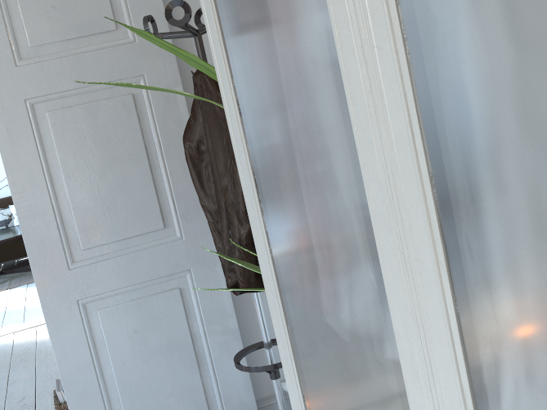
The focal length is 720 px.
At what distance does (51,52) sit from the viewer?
7.96 ft

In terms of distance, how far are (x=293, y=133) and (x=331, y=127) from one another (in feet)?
0.75

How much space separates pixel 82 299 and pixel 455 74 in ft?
5.44

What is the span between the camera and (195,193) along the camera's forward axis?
8.57ft

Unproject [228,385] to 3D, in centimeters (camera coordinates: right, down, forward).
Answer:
(-17, 67, 270)

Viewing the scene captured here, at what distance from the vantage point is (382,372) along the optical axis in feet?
9.96

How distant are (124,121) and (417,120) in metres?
2.08

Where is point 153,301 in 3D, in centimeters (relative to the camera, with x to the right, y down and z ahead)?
(-43, 35, 259)

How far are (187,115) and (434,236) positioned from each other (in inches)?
82.3

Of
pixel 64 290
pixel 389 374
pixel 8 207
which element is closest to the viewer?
pixel 64 290

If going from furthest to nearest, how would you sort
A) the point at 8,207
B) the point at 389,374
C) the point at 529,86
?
the point at 8,207
the point at 389,374
the point at 529,86

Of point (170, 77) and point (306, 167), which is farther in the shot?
point (306, 167)

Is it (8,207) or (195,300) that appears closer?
(195,300)

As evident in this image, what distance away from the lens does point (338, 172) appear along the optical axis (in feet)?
10.6

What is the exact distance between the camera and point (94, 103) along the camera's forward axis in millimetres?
2477

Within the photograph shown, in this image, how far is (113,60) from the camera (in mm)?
2487

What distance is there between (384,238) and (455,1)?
242cm

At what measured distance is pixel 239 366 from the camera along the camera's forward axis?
2417 mm

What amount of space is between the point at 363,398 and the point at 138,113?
1531 mm

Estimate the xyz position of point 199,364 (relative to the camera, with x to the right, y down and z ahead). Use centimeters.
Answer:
(-27, 59, 267)

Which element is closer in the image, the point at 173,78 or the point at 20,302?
the point at 173,78

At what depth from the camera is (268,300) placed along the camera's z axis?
3.56ft

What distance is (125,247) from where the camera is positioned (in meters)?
2.55
